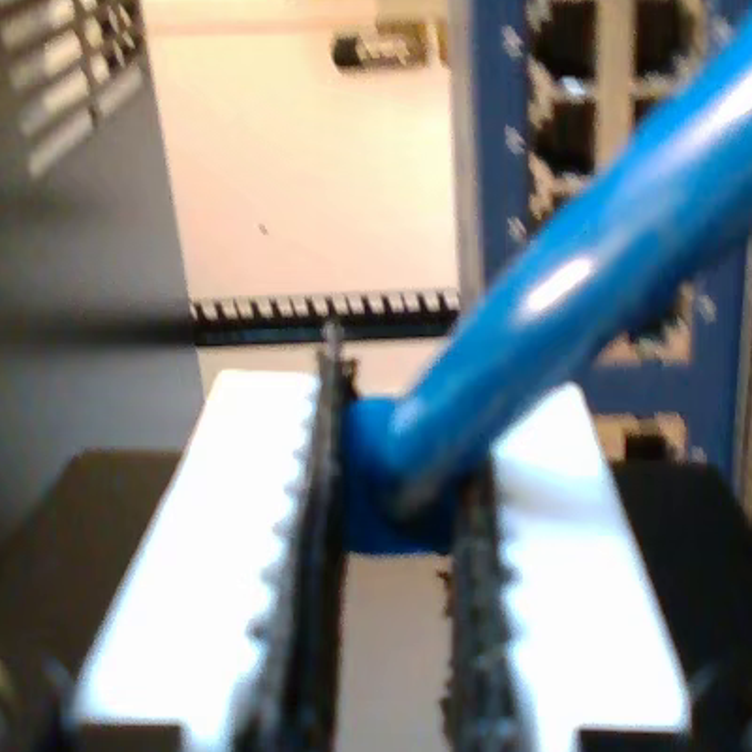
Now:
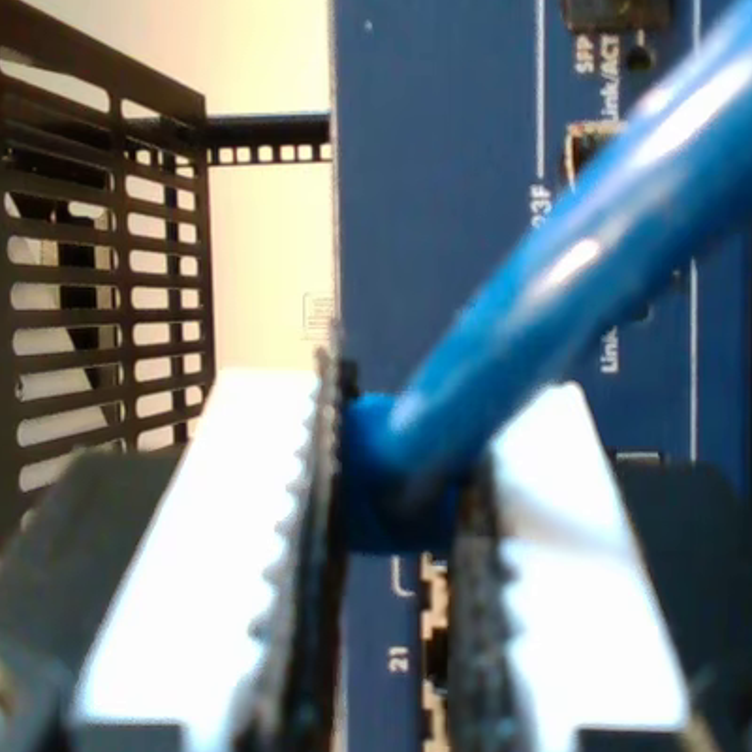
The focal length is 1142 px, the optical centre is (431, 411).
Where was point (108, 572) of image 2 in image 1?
on the gripper
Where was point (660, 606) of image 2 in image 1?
on the gripper
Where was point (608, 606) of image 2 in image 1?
on the gripper
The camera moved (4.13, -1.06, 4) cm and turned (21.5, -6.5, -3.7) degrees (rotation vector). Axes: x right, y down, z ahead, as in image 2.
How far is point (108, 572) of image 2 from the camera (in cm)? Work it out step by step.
In image 1: it moves with the camera, so can't triangulate
Depth by eye ≈ 7.9 cm
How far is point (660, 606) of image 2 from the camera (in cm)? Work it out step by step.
In image 1: it moves with the camera, so can't triangulate
Depth by eye ≈ 7.7 cm
